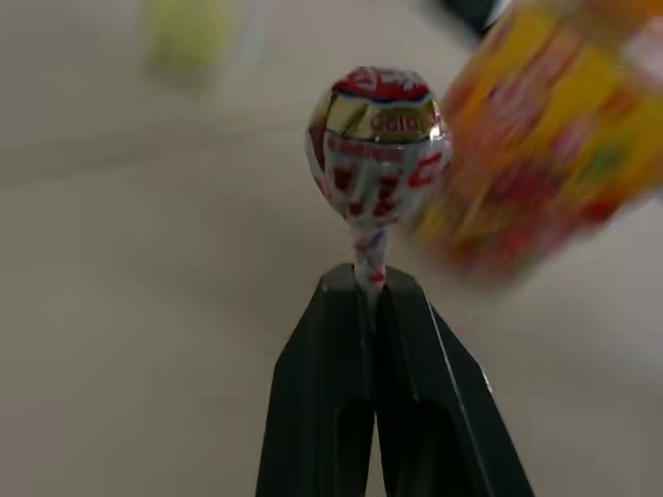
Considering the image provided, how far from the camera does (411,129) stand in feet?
0.243

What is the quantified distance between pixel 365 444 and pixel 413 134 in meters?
0.053

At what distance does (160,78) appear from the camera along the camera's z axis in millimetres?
220

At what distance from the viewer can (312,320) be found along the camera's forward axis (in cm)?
7.0

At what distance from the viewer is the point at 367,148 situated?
73 millimetres

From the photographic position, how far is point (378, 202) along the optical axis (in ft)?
0.249

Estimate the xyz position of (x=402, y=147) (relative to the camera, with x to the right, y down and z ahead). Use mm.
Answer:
(13, -18, 73)

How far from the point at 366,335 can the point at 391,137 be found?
3.5 centimetres

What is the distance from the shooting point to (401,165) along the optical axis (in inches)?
2.90

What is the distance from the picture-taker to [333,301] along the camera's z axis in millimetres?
73

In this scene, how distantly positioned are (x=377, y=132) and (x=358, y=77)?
0.049 ft

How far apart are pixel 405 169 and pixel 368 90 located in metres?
0.017

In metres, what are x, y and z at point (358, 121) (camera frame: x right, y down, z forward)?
(0.005, -0.023, 0.074)

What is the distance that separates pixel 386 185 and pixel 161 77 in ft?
0.648

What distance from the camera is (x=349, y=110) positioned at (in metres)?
0.076

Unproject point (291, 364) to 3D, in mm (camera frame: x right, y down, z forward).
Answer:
(-6, 18, 64)

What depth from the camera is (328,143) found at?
7.6 cm
